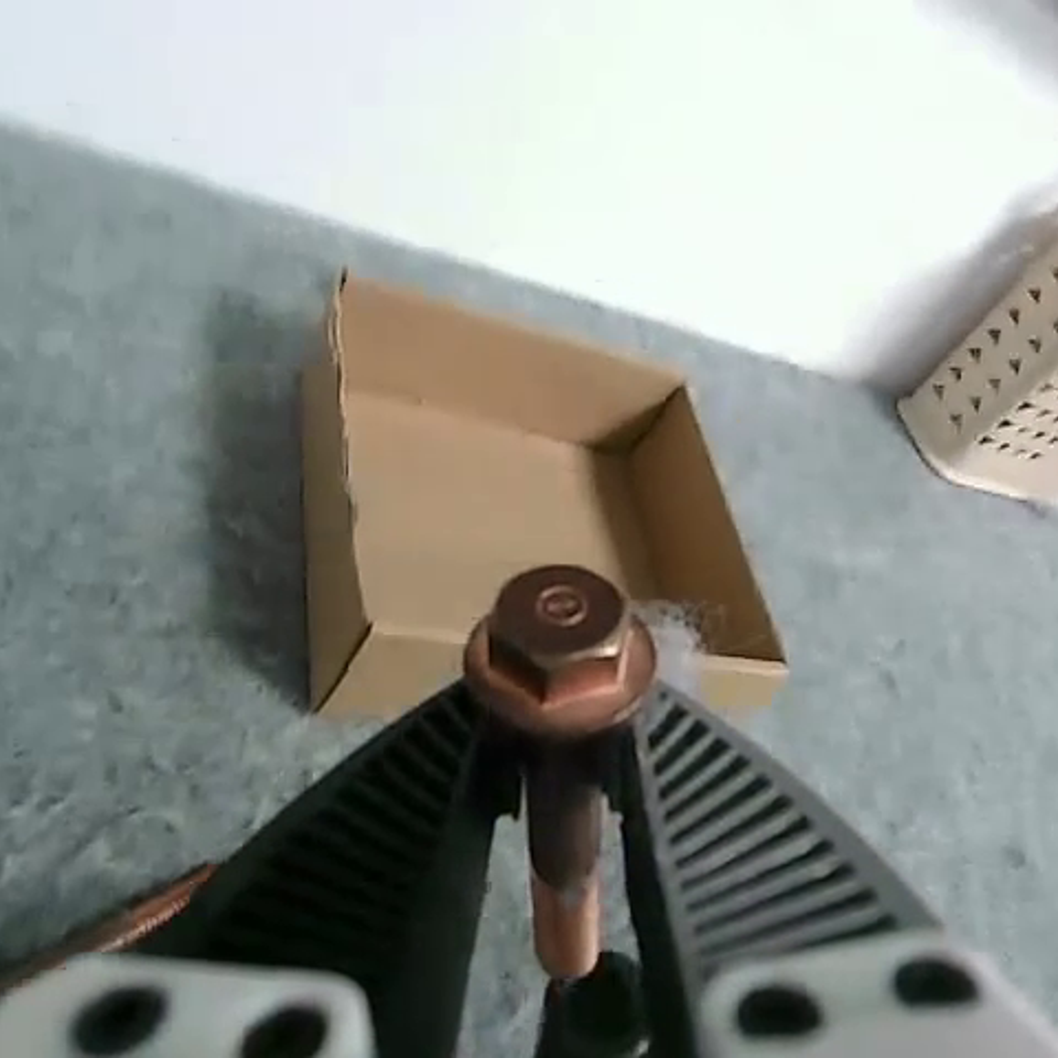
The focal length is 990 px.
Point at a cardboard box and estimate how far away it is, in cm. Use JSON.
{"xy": [479, 450], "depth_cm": 40.4}
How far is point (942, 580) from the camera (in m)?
0.534
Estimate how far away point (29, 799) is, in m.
0.242
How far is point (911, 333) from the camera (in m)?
0.616
